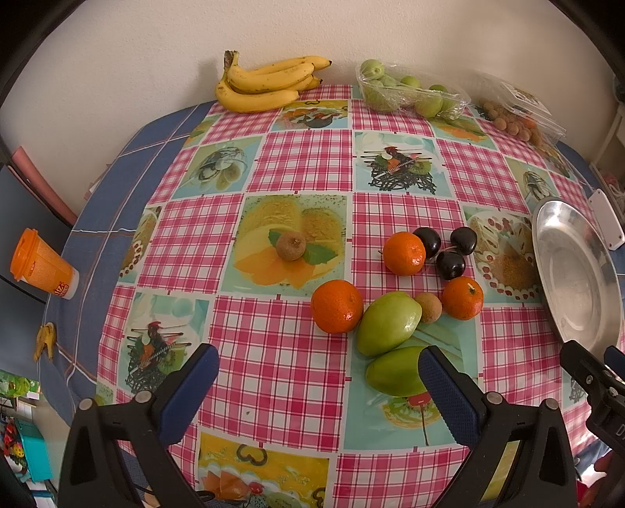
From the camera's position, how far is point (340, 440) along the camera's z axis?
0.150m

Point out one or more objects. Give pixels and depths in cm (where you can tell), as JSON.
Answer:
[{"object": "orange cup", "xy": [41, 266]}, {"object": "kiwi-like fruit", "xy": [291, 245], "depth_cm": 19.9}, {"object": "small brown fruit", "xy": [428, 308], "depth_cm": 16.6}]

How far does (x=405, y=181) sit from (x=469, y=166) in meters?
0.111

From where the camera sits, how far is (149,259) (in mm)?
239

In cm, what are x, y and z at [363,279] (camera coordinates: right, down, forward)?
(4.0, 0.4, 20.4)

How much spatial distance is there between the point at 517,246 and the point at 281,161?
0.995ft

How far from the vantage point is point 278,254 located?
20.7 cm

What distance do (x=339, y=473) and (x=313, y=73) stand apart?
58.6cm

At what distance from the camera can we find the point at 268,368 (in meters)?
0.179

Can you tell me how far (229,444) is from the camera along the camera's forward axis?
15.3 cm

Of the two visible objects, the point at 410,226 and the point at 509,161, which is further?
the point at 509,161

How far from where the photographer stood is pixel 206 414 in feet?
0.540

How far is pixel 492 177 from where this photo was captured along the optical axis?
0.790 ft

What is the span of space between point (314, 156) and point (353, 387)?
0.257 meters

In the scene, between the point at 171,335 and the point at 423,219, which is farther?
the point at 423,219

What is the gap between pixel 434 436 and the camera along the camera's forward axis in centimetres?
14.1

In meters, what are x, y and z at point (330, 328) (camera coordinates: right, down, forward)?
(0.010, 0.037, 0.165)

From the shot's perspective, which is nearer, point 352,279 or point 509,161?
point 352,279
